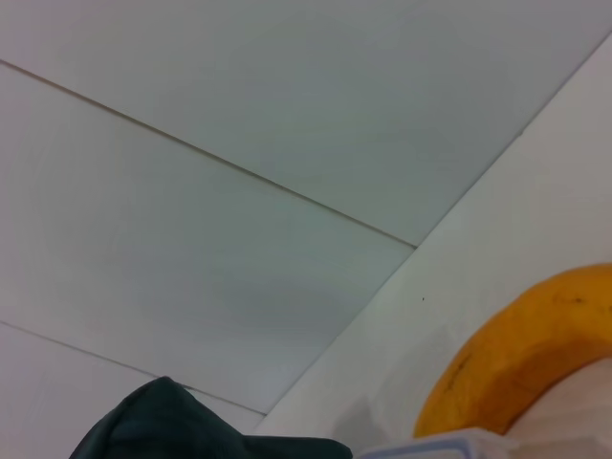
Locate the banana and estimate the distance from the camera (mm).
<516, 363>, 265 millimeters
What's the distance from my viewpoint to the point at <154, 76>?
About 405 millimeters
